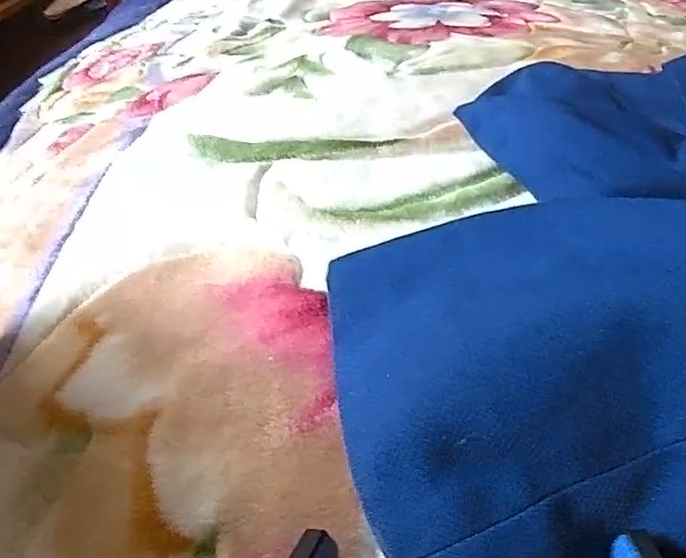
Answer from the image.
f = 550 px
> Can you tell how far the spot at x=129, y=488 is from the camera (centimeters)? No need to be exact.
about 14 centimeters
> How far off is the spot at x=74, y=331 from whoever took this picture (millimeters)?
about 198 millimeters
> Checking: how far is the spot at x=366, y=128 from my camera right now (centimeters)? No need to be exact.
about 28 centimeters
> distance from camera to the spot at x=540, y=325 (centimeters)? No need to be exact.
about 11 centimeters
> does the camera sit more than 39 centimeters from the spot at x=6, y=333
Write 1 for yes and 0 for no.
0
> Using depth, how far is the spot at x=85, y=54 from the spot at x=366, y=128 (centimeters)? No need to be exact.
about 48 centimeters
